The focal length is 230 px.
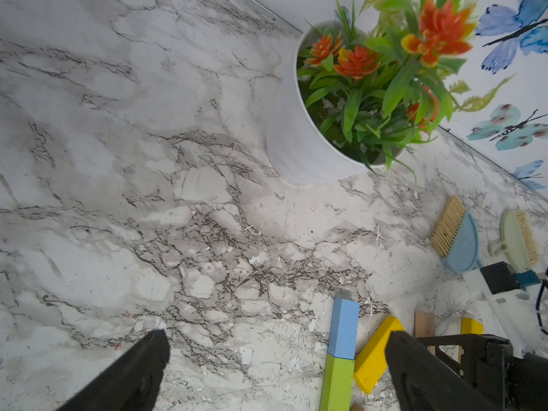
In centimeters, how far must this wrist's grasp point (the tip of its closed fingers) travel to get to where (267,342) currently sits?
17.9

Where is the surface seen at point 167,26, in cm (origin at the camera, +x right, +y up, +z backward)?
(-12.3, 19.4, -27.1)

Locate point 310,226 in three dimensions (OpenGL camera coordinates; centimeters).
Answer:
(4.7, -2.6, -29.7)

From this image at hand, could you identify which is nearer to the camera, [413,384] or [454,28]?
[413,384]

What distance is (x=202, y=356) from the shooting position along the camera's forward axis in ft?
0.73

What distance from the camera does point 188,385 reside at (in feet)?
0.70

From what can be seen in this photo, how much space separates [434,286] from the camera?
0.37 meters

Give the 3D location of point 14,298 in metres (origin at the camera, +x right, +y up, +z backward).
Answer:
(-0.203, -0.068, -0.180)

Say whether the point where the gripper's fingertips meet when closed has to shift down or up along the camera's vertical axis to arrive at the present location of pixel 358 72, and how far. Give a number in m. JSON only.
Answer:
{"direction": "up", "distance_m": 0.136}

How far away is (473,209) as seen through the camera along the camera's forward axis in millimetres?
448

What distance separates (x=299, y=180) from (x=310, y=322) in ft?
0.52

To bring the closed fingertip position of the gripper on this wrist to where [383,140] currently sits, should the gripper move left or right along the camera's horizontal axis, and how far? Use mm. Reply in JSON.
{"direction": "right", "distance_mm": 78}

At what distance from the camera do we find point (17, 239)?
0.613 feet

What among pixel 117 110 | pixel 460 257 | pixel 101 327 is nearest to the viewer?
pixel 101 327

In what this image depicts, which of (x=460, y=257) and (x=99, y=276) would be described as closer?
(x=99, y=276)

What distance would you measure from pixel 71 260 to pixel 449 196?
0.55m

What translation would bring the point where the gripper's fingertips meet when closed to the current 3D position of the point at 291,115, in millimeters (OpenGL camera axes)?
(14, 121, -98)

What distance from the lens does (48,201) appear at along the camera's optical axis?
199 millimetres

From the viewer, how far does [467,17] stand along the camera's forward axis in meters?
0.11

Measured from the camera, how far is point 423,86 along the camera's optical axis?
13.1 centimetres

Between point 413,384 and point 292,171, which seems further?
point 292,171

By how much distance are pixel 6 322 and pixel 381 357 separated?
0.37m

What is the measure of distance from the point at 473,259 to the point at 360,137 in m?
0.39

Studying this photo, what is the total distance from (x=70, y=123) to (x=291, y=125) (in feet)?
0.67

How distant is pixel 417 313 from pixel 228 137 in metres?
0.35

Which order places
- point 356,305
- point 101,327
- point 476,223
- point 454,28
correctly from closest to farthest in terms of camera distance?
point 454,28
point 101,327
point 356,305
point 476,223

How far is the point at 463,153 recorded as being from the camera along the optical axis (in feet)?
1.55
